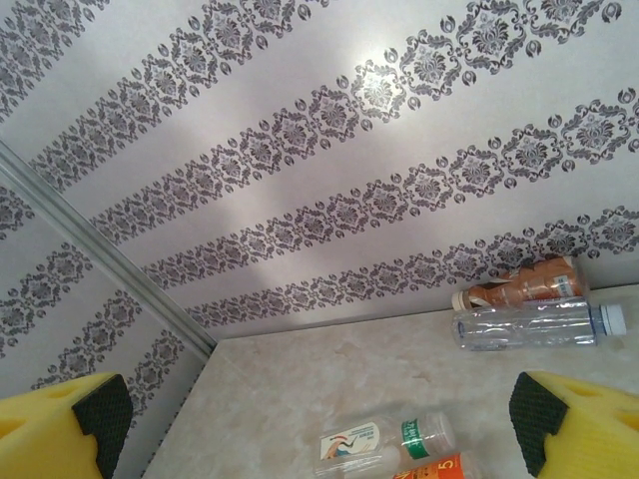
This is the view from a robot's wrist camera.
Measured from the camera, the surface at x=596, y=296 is 19 inches away.
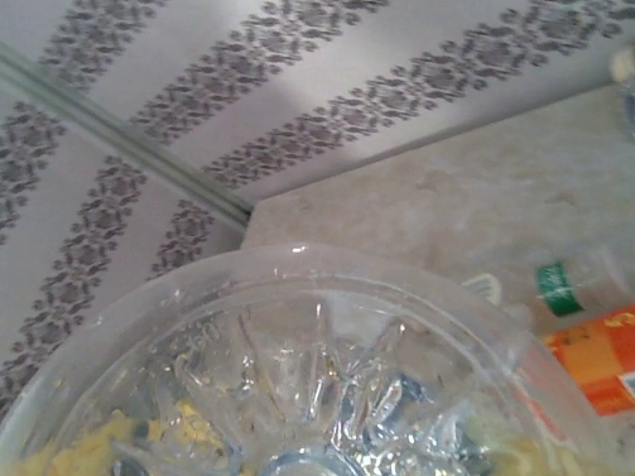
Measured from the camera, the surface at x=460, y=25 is 18 inches away.
